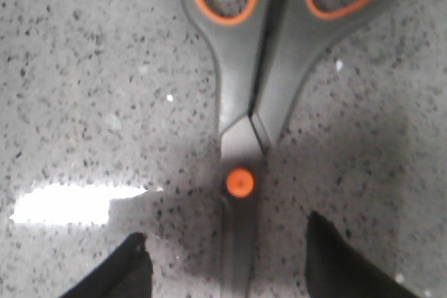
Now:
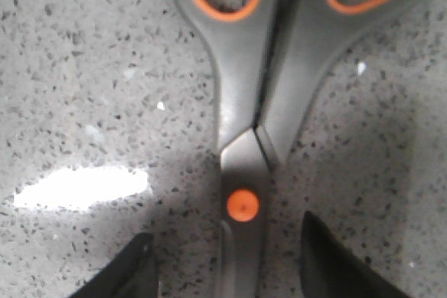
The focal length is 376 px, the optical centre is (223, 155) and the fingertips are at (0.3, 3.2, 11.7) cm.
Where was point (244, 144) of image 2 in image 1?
[241, 129]
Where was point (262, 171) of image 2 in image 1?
[257, 153]
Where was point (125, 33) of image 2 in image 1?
[141, 35]
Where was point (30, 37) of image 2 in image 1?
[59, 38]
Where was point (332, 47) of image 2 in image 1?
[314, 46]
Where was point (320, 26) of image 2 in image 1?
[303, 29]
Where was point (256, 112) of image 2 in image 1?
[250, 102]
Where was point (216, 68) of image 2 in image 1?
[217, 65]
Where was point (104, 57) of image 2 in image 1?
[122, 55]
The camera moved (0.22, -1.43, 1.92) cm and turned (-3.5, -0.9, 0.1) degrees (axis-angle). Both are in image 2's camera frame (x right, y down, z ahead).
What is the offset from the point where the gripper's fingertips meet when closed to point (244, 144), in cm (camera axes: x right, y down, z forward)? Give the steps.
Same point in image 1: (241, 129)
Lens distortion: small
Corrected for the turn = (241, 129) rotated by (3.5, 0.9, -0.1) degrees = (247, 106)
Shift in y = 106 - 144 = -38 px
Pixels from centre = 106 - 155 = -49 px
Depth = (focal length * move down - pixels from centre * move ahead) / shift = (376 * (-1.43) - (-49) * 1.92) / (-38) = (-537.68 - (-94.08)) / (-38) = -443.6 / (-38) = 11.7 cm
Right of the camera = (x - centre x) * depth / focal length = (244 - 223) * 11.7 / 376 = 0.7 cm
Down from the camera = (y - centre y) * depth / focal length = (144 - 155) * 11.7 / 376 = -0.3 cm
From the fingertips = (right, down, depth) - fingertips = (0.7, -0.3, 11.7) - (0.3, 3.2, 11.7) = (0.4, -3.5, 0.0) cm
Between the fingers? no
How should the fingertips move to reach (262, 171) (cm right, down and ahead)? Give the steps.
Same point in image 1: (257, 153)
Lens distortion: small
Corrected for the turn = (257, 153) rotated by (3.5, 0.9, -0.1) degrees = (263, 130)
Shift in y = 130 - 171 = -41 px
Pixels from centre = 130 - 155 = -25 px
Depth = (focal length * move down - pixels from centre * move ahead) / shift = (376 * (-1.43) - (-25) * 1.92) / (-41) = (-537.68 - (-48)) / (-41) = -489.68 / (-41) = 11.9 cm
Right of the camera = (x - centre x) * depth / focal length = (262 - 223) * 11.9 / 376 = 1.2 cm
Down from the camera = (y - centre y) * depth / focal length = (171 - 155) * 11.9 / 376 = 0.5 cm
From the fingertips = (right, down, depth) - fingertips = (1.2, 0.5, 11.9) - (0.3, 3.2, 11.7) = (0.9, -2.7, 0.2) cm
Between the fingers? no
